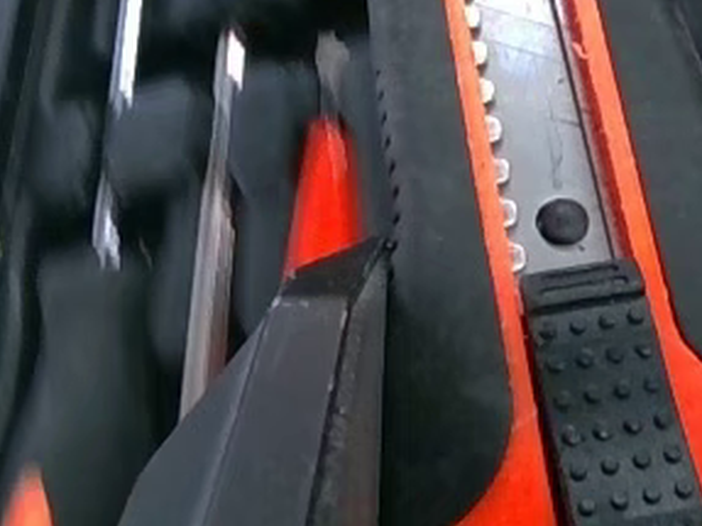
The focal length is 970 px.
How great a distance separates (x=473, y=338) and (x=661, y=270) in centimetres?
2.1

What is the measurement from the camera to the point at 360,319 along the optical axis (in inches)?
3.41

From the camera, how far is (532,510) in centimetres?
8.8

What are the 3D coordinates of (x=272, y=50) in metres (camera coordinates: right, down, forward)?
(-0.014, -0.039, 0.177)

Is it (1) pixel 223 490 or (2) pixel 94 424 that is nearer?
(1) pixel 223 490

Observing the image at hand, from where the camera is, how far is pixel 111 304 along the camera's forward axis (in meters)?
0.163

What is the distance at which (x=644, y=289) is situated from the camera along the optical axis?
0.094m

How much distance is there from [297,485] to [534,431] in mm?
33

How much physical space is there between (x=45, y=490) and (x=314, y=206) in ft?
0.188

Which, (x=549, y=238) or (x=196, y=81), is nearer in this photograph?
(x=549, y=238)

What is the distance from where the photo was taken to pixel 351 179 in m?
0.151

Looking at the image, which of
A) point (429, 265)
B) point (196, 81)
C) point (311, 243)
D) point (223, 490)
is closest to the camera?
point (223, 490)

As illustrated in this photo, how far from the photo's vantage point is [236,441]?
0.070 meters

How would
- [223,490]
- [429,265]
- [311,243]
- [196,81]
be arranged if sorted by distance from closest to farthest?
[223,490], [429,265], [311,243], [196,81]

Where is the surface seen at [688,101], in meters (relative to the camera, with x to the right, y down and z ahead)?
(0.037, -0.018, 0.103)

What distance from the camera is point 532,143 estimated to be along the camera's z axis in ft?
0.357

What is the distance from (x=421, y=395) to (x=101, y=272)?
87mm

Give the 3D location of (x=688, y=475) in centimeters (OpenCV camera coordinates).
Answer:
(3.0, 1.9, 8.5)

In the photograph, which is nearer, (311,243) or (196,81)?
(311,243)

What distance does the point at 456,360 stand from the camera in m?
0.094

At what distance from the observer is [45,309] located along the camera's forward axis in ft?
0.547

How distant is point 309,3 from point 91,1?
49 mm

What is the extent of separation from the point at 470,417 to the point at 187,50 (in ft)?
0.376
